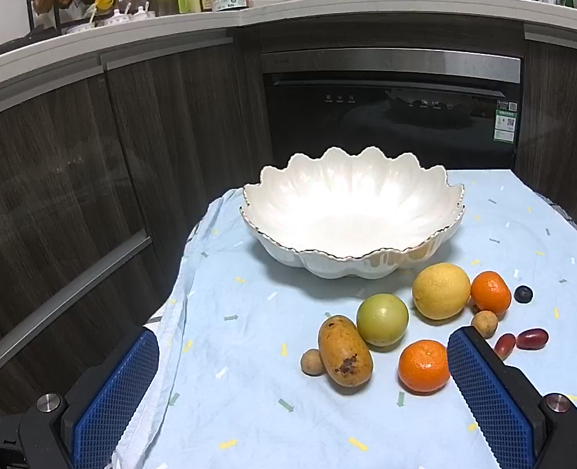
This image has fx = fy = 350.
The oven at (390,109) has a depth from the camera of 680 millimetres.
In this photo, of the white scalloped bowl at (353,215) and the green fruit at (382,319), the one closer to the camera is the green fruit.
Going straight from the lemon at (440,290) to the blue patterned cloth at (319,458) covers 180 millimetres.
Measured from the camera, the blue patterned cloth at (319,458) is 217 millimetres away.
The lemon at (440,290) appears at a camera distance of 297 millimetres.
